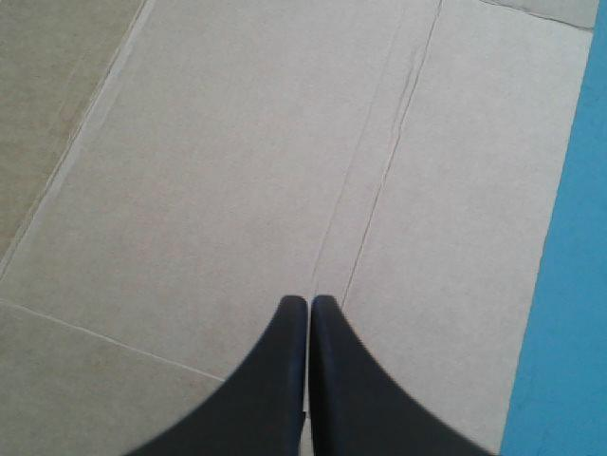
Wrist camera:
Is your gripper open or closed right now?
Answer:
It is closed.
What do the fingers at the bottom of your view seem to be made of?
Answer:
They seem to be made of dark plastic or rubber.
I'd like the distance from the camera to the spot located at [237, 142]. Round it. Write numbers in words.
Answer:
Twenty-nine centimetres
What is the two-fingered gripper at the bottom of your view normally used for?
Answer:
It is normally used for grasping and holding objects.
